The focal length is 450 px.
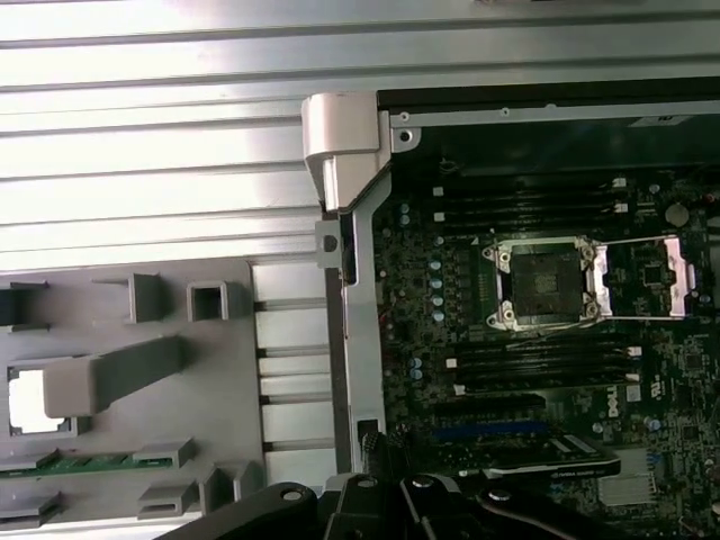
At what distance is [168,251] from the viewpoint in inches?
14.98

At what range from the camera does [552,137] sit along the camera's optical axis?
0.857 ft

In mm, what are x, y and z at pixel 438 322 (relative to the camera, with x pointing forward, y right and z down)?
(362, 64, 37)

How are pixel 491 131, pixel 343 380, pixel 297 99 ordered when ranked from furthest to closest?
pixel 297 99, pixel 343 380, pixel 491 131

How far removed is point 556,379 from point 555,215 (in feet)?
0.441

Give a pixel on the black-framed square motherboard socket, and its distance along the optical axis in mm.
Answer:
(540, 282), 363 mm

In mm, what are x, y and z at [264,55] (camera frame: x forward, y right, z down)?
(386, -82, -192)

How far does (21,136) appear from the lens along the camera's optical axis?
0.382m

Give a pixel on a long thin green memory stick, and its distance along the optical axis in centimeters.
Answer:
(90, 460), 35.5 centimeters

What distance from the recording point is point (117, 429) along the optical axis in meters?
0.368

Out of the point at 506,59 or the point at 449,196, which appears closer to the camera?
the point at 449,196

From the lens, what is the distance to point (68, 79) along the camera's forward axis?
383 mm

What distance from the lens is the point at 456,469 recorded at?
11.67 inches

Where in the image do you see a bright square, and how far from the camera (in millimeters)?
(28,398), 353 millimeters

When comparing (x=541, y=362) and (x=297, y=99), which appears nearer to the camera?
(x=541, y=362)

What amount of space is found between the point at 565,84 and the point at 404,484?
0.202 metres

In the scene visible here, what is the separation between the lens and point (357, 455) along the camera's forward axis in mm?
211

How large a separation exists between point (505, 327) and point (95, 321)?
0.341 m

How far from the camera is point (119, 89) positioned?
38.4cm

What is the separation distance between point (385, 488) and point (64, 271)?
1.219 ft
